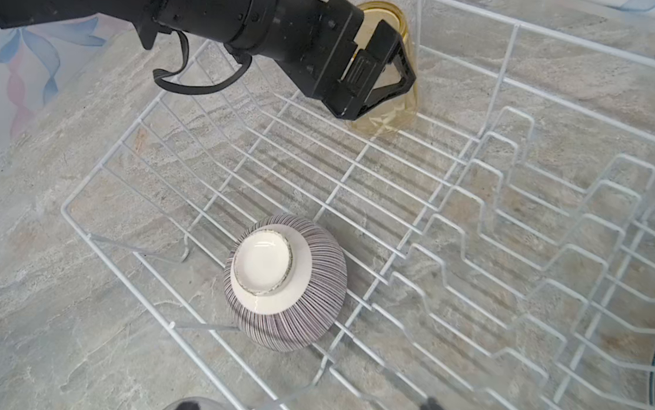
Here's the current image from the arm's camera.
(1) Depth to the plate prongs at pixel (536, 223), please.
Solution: The estimated depth of the plate prongs at pixel (536, 223) from the camera is 35.8 cm.
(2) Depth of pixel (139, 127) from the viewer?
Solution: In this image, the depth of pixel (139, 127) is roughly 51.4 cm.
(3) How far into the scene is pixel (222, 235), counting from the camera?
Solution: Pixel (222, 235) has a depth from the camera of 42.2 cm.
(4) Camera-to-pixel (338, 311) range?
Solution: The picture puts pixel (338, 311) at a depth of 33.3 cm.
